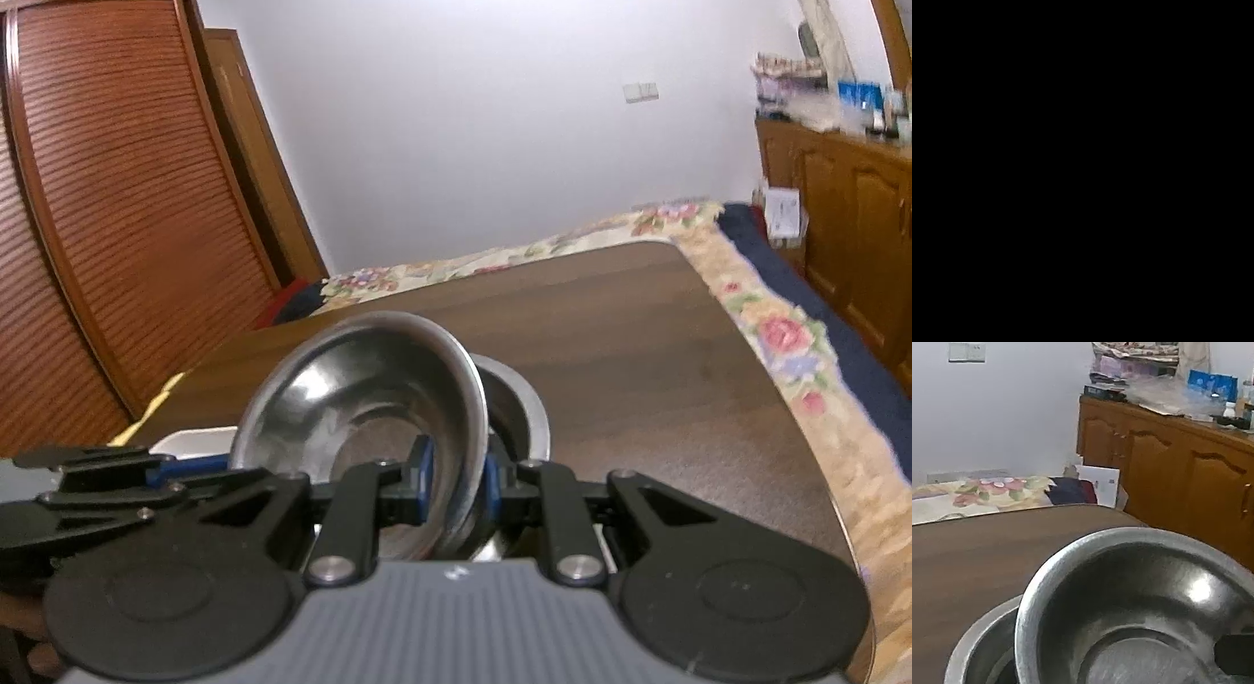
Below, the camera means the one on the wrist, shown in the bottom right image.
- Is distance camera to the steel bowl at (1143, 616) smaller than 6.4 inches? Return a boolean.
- false
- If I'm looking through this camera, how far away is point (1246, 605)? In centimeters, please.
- 21.6 centimeters
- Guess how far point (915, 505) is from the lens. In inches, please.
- 51.7 inches
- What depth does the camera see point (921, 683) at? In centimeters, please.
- 25.3 centimeters
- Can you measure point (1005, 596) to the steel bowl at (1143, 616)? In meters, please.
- 0.165 meters
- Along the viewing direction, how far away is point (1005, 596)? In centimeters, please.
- 35.7 centimeters
